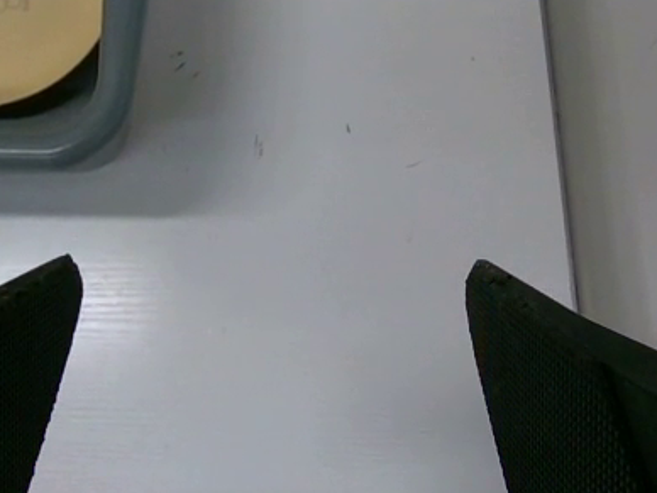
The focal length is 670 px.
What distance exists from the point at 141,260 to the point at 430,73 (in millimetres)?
265

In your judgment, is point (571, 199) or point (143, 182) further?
point (571, 199)

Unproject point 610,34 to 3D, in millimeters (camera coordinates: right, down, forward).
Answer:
(210, -158, 490)

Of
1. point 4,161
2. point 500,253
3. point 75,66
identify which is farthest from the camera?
point 500,253

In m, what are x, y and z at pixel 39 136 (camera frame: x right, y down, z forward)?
(-0.156, -0.059, 0.348)

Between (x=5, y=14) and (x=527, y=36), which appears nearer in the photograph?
(x=5, y=14)

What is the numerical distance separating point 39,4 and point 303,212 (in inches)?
10.13

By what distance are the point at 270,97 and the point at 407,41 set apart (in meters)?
0.120

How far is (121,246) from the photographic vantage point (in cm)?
48.2

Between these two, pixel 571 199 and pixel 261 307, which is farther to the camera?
pixel 571 199

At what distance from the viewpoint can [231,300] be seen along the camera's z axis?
0.484 m

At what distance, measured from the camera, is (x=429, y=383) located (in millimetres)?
489

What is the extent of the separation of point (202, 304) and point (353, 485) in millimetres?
164

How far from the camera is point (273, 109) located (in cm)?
50.5

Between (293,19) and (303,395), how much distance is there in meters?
0.288

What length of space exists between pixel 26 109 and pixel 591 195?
43.4 centimetres

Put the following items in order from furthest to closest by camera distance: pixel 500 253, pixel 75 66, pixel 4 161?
1. pixel 500 253
2. pixel 75 66
3. pixel 4 161

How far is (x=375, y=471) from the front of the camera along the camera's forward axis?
0.478 m

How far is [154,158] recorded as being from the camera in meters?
0.492

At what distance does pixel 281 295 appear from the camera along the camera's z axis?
0.487 meters

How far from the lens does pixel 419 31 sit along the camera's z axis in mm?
525

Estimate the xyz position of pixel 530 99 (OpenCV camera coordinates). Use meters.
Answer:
(0.159, -0.117, 0.523)

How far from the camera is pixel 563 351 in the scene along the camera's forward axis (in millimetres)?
98
